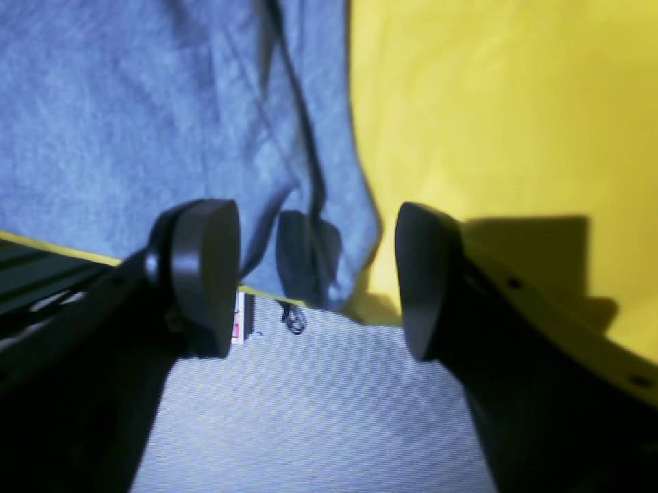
> What distance is there between pixel (x=295, y=19) and pixel (x=438, y=190)?
a: 0.090 m
b: 0.051 m
a
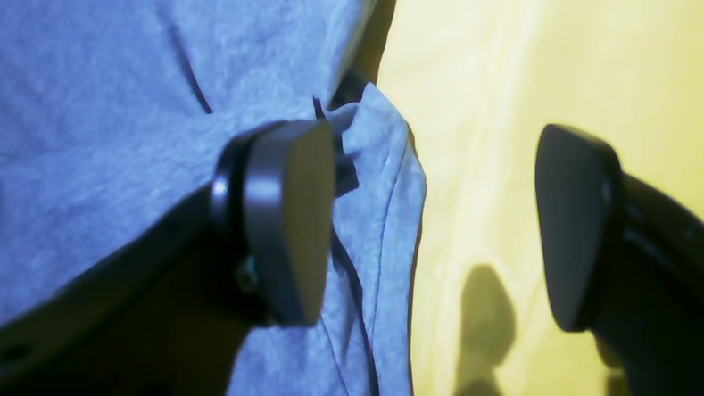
> What distance is there between pixel (x=489, y=214) and pixel (x=361, y=220)?
a: 0.031 m
b: 0.067 m
c: 0.014 m
b
